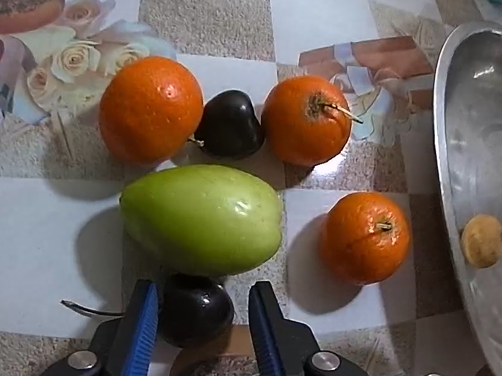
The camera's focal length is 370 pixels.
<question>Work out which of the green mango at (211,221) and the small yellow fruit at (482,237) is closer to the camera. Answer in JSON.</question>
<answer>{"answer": "green mango"}</answer>
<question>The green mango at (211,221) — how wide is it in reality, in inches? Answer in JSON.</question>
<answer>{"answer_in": 1.4}</answer>
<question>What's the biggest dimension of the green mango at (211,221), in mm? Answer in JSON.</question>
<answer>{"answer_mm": 53}</answer>
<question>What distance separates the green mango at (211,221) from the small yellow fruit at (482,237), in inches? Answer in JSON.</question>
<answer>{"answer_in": 5.6}</answer>
